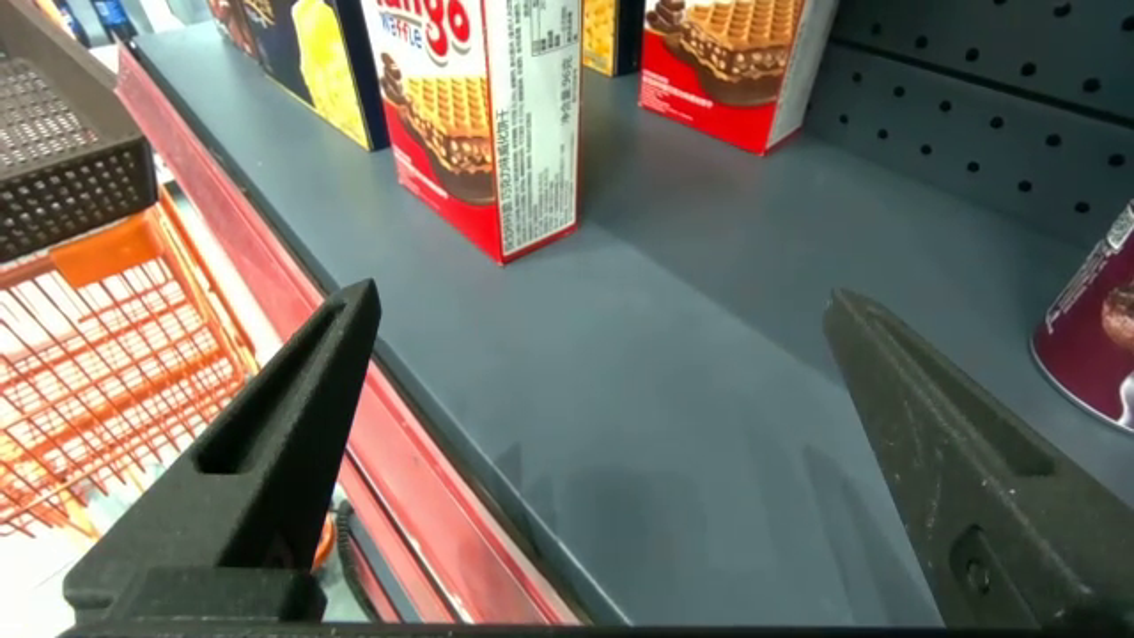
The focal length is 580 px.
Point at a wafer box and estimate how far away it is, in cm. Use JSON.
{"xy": [730, 50], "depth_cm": 31.5}
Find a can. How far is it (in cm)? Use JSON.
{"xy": [1085, 335], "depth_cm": 21.8}
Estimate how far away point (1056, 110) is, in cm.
26.9
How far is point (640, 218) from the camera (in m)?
0.297
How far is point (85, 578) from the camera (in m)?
0.062
